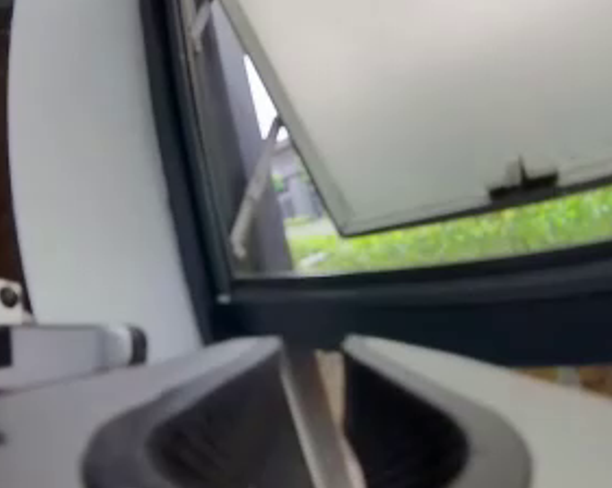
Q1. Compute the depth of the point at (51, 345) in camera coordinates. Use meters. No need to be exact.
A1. 0.12

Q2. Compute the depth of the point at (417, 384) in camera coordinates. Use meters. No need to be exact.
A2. 0.08

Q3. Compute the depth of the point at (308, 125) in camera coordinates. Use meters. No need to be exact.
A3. 0.69

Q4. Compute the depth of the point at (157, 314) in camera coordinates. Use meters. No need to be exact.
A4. 0.53

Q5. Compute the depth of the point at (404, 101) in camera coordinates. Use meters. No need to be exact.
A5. 0.53

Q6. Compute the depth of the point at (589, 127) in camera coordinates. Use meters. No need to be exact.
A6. 0.38

